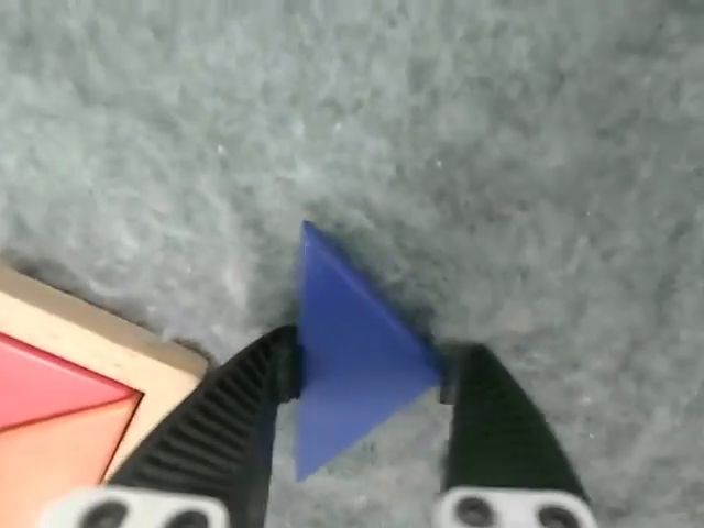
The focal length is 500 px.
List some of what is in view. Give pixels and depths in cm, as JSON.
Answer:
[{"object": "blue triangle", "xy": [350, 353], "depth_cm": 11.2}]

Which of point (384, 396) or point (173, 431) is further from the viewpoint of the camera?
point (384, 396)

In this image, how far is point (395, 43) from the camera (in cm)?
9.6

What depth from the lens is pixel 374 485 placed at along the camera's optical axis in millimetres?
137

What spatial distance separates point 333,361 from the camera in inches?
4.44

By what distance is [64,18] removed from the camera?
0.309 feet

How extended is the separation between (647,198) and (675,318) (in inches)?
1.21

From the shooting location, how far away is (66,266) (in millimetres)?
114

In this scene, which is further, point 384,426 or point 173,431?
point 384,426

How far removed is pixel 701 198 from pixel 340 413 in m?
0.091

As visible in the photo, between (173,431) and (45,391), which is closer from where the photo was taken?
(173,431)

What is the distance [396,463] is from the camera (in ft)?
0.439

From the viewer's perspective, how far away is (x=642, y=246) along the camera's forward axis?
0.109 metres

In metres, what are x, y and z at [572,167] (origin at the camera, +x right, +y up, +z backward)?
(0.046, 0.018, -0.103)

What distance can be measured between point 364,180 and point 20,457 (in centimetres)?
10.9

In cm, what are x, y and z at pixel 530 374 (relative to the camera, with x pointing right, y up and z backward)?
(4.5, -2.9, -12.2)

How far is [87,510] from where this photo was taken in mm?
72
